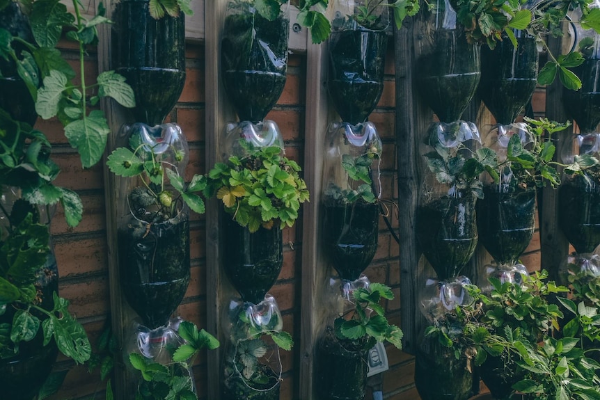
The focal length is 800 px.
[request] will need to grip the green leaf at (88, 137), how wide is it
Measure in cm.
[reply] ~5 cm
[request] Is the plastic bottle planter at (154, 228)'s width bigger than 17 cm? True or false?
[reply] False
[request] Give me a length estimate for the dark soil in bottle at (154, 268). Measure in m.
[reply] ~0.15 m
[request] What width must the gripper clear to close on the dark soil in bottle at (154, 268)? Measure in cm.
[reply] ~10 cm
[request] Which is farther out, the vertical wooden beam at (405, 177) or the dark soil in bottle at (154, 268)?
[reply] The vertical wooden beam
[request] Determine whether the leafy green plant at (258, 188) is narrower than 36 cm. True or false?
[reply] True
